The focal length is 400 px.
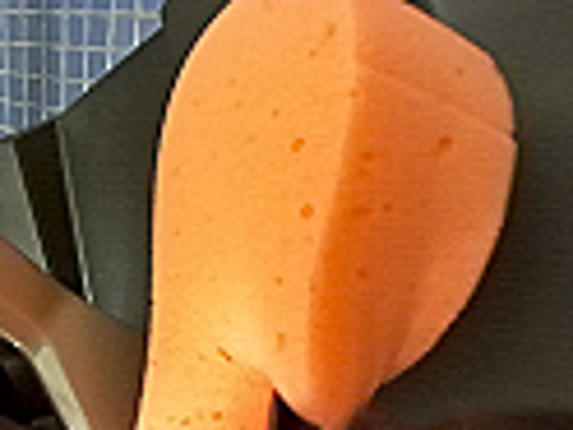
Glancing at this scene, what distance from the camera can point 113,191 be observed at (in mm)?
337

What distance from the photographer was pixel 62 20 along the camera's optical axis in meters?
0.635

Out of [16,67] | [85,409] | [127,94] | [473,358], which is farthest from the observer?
[16,67]

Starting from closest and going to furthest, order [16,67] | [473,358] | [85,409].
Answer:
[85,409], [473,358], [16,67]

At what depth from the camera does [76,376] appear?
0.510 feet

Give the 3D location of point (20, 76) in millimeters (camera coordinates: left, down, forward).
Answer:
(491, -258, 696)

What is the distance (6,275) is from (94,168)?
0.708ft

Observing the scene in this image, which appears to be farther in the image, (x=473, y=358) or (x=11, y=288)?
(x=473, y=358)

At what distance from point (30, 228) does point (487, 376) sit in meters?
0.355

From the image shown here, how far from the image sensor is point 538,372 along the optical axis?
0.190m

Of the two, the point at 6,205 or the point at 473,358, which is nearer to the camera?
the point at 473,358

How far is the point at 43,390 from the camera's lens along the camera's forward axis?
155 mm

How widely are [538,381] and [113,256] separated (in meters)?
0.299

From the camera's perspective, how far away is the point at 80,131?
0.364m

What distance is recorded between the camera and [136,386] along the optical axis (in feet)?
0.567

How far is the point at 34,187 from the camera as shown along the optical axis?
1.129 ft

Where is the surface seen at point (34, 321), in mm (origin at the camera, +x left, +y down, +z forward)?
(104, 44, 155)

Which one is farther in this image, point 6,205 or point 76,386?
point 6,205

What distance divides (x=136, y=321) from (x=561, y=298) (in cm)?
28.2

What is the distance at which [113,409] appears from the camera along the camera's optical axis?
6.28 inches

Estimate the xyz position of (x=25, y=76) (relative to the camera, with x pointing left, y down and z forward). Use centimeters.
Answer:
(47.9, -25.6, 69.2)

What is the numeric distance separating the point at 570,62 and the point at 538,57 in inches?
0.45

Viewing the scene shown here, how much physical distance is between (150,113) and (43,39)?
0.510m
